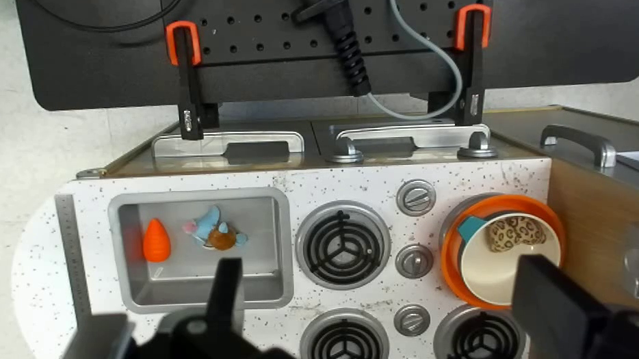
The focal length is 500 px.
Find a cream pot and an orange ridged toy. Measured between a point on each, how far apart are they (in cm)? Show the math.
Cream pot: pixel (491, 277), depth ≈ 67.5 cm
Orange ridged toy: pixel (154, 241), depth ≈ 81.0 cm
Difference in the image plane ≈ 49.2 cm
Depth difference = 81.0 − 67.5 = 13.5 cm
Straight-line distance = √(difference in the image plane² + depth difference²) = √(49.2² + 13.5²) = 51.0 cm
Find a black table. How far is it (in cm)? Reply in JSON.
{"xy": [97, 59], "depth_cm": 54.1}
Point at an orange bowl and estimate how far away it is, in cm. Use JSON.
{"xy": [450, 264], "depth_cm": 66.5}
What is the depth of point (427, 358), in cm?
76.9
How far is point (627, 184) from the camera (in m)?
0.541
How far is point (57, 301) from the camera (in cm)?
78.3
